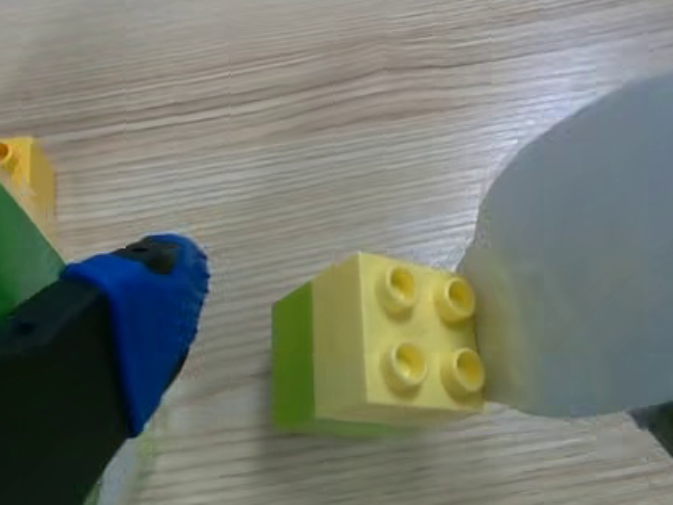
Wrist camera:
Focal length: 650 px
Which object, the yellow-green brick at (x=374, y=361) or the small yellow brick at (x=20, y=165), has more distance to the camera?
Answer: The small yellow brick is farther.
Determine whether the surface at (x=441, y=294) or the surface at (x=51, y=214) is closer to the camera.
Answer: The surface at (x=441, y=294) is nearer.
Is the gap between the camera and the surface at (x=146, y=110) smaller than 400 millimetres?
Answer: yes
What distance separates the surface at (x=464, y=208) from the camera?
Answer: Roughly 194 millimetres from the viewpoint.
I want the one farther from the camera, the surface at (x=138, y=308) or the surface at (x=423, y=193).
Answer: Farther: the surface at (x=423, y=193)
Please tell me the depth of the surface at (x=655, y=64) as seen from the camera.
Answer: Looks like 211 millimetres.
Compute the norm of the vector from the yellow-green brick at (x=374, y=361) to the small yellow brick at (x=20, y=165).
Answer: Best guess: 121 millimetres.
